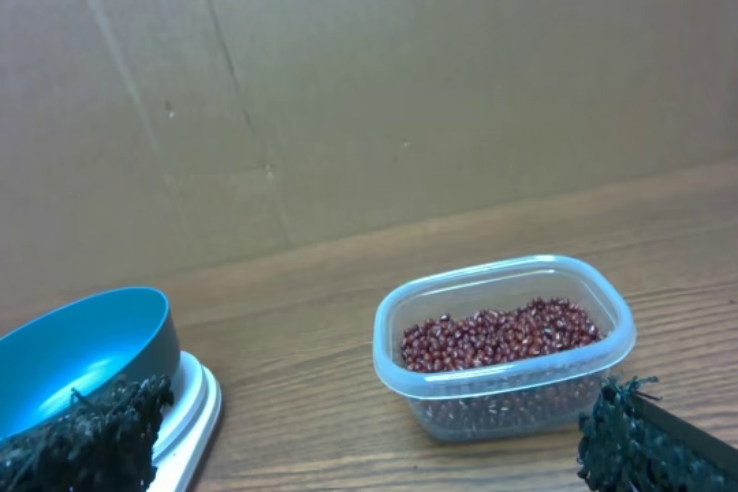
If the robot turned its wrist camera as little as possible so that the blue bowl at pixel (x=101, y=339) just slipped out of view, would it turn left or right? right
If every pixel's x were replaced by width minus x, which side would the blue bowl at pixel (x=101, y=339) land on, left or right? right
